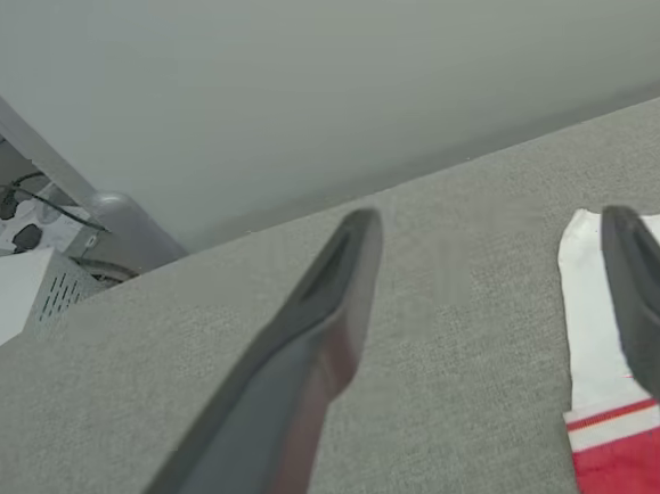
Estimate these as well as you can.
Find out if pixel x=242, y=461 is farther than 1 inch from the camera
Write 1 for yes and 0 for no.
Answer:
1
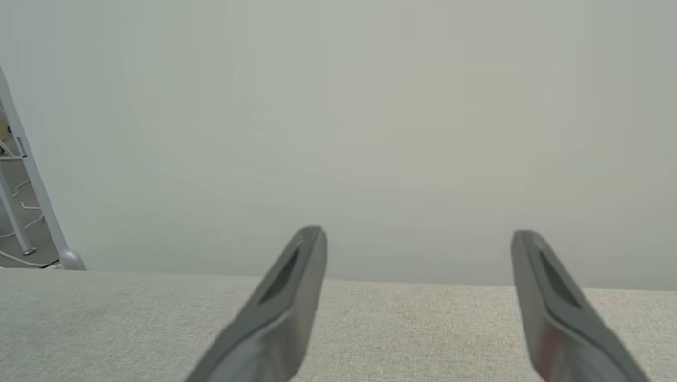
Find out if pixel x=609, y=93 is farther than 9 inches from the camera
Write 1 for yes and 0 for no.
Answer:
1
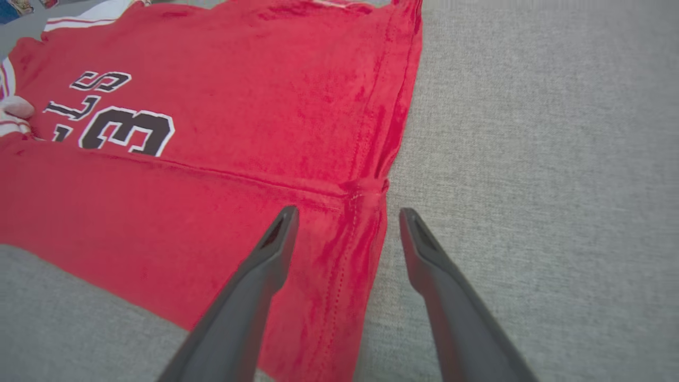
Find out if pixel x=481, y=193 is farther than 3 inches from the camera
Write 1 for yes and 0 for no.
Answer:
1
